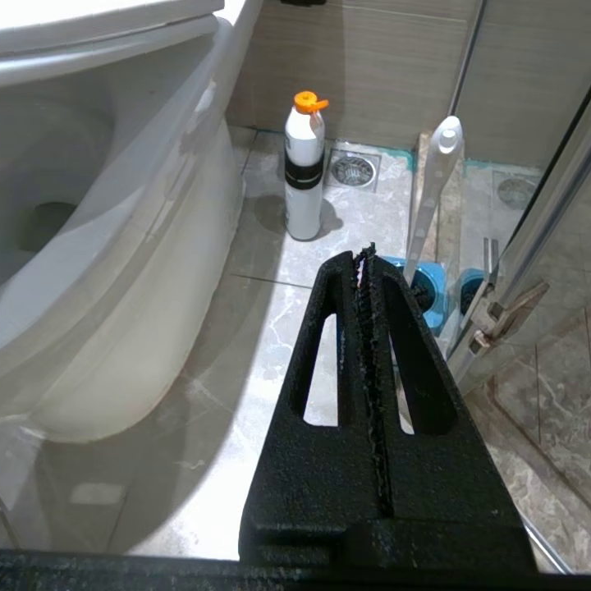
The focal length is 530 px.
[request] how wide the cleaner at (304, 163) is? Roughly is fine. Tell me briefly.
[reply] 6 cm or so.
